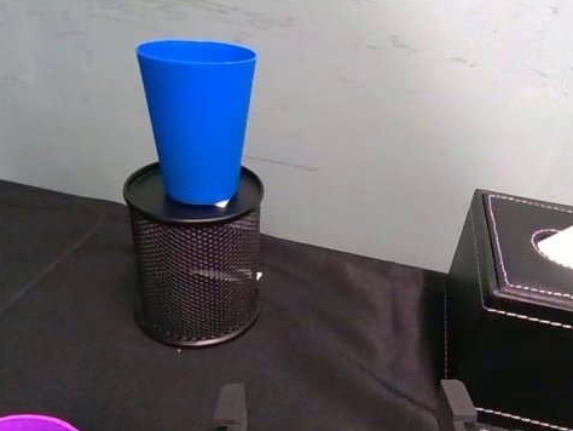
distance from camera to the blue cup near (x=198, y=120) in inches? Tell me briefly. -> The camera is 9.6 inches from the blue cup near (x=198, y=120).
I'd like the distance from the camera to the surface at (x=360, y=377). I need it in inches. Tell me briefly. -> It's about 11.7 inches away.
Tell me the distance from the camera to the surface at (x=439, y=131). I need it in inches. Tell me briefly. -> It's about 23.8 inches away.
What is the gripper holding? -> The gripper isn't holding anything.
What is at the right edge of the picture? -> A black tissue box
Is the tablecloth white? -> No, the tablecloth is black.
How far away from the viewer does the surface at (x=325, y=171) sit in inches? Tell me briefly. -> Its depth is about 26.7 inches.
